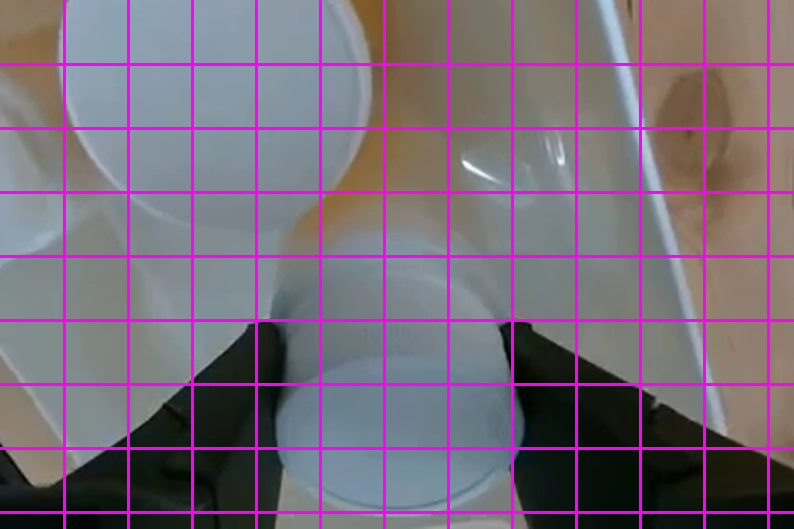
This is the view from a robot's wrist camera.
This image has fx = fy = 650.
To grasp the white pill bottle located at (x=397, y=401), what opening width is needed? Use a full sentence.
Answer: To fit around the white pill bottle located at (x=397, y=401), the fingers should spread 3.6 centimetres.
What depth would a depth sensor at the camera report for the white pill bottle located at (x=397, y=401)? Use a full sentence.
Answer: By my estimate, the white pill bottle located at (x=397, y=401) is 8.6 centimetres from the camera.
